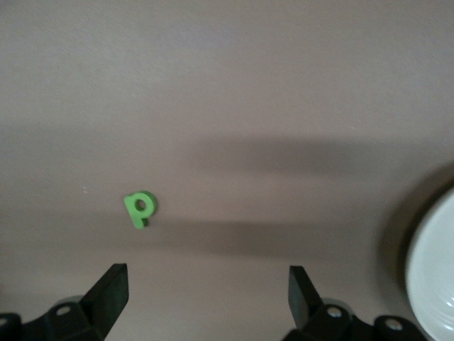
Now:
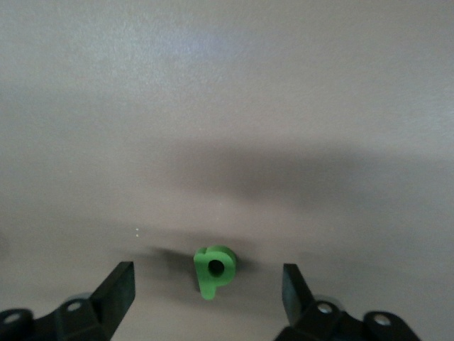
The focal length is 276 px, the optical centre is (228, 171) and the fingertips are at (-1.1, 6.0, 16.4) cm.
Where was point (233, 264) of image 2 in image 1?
[152, 201]
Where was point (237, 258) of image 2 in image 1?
[155, 198]
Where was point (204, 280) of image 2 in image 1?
[134, 215]
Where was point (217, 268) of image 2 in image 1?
[142, 206]
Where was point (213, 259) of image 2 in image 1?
[137, 199]
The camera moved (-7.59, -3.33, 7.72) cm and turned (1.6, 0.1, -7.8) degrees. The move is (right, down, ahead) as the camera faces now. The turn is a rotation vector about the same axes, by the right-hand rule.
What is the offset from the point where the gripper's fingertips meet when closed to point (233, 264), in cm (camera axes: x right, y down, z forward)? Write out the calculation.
Match in image 1: (152, 201)
Lens distortion: small
With the camera's turn undone = (152, 201) rotated by (-1.6, -0.1, 7.8) degrees = (147, 198)
Disparity in x = 147 − 233 = -86 px
Pixels from centre = 147 − 228 = -81 px
Depth = (focal length × move right − pixels from centre × move ahead) / disparity = (276 × (-7.59) − (-81) × 7.72) / (-86) = (-2094.84 − (-625.32)) / (-86) = -1469.52 / (-86) = 17.1 cm
Right of the camera = (x − centre x) × depth / focal length = (233 − 228) × 17.1 / 276 = 0.3 cm
Down from the camera = (y − centre y) × depth / focal length = (264 − 171) × 17.1 / 276 = 5.8 cm
From the fingertips = (right, down, depth) − fingertips = (0.3, 5.8, 17.1) − (-1.1, 6.0, 16.4) = (1.4, -0.2, 0.7) cm
If I closed now, would that point be between the fingertips? maybe
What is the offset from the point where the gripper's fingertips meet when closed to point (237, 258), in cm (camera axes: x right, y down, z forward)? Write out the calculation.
Match in image 1: (155, 198)
Lens distortion: small
With the camera's turn undone = (155, 198) rotated by (-1.6, -0.1, 7.8) degrees = (151, 196)
Disparity in x = 151 − 237 = -86 px
Pixels from centre = 151 − 228 = -77 px
Depth = (focal length × move right − pixels from centre × move ahead) / disparity = (276 × (-7.59) − (-77) × 7.72) / (-86) = (-2094.84 − (-594.44)) / (-86) = -1500.4 / (-86) = 17.4 cm
Right of the camera = (x − centre x) × depth / focal length = (237 − 228) × 17.4 / 276 = 0.6 cm
Down from the camera = (y − centre y) × depth / focal length = (258 − 171) × 17.4 / 276 = 5.5 cm
From the fingertips = (right, down, depth) − fingertips = (0.6, 5.5, 17.4) − (-1.1, 6.0, 16.4) = (1.7, -0.5, 1.0) cm
If I closed now, would that point be between the fingertips? maybe
